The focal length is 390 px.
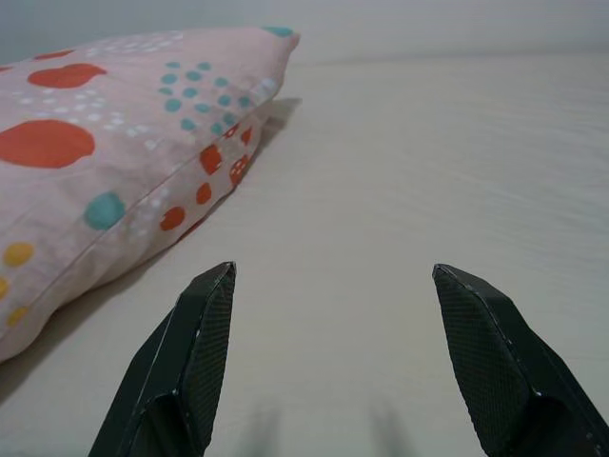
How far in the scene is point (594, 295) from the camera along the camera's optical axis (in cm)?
30.3

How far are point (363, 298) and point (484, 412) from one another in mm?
218

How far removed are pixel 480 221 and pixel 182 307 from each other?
359mm

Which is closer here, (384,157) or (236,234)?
(236,234)

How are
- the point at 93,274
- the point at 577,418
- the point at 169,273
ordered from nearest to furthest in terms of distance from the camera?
the point at 577,418
the point at 93,274
the point at 169,273

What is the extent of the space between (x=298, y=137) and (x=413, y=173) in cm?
17.1

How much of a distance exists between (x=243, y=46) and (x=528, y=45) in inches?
27.78

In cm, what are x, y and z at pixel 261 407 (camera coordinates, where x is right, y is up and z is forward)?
(-2.5, -11.0, 23.5)

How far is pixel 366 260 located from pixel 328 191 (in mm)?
115

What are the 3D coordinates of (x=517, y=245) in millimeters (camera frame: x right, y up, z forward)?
(195, -19, 352)

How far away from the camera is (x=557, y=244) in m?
0.354

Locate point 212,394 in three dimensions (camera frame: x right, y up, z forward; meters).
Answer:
(-0.019, -0.037, 0.083)

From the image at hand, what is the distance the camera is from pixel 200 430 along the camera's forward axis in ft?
0.244

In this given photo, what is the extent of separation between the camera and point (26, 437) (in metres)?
0.231

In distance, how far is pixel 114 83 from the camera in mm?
345

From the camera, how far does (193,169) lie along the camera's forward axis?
344mm

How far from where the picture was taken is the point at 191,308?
8.2 cm

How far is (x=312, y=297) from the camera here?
0.300 m

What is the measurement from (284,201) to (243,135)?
0.083 metres

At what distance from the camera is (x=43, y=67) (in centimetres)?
36.6

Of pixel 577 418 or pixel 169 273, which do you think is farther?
pixel 169 273

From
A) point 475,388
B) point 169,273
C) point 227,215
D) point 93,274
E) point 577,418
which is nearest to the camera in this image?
point 577,418

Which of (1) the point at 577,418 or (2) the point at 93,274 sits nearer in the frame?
(1) the point at 577,418
